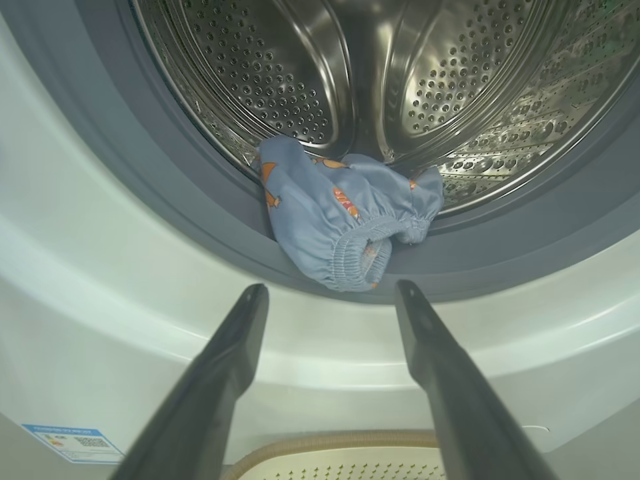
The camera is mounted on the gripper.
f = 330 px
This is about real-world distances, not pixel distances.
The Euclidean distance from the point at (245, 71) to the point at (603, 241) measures 0.470 m.
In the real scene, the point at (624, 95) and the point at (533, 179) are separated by 0.077 m, point to point.
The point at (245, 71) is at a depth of 0.474 m.
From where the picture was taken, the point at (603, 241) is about 0.182 m away.
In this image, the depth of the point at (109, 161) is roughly 0.147 m.
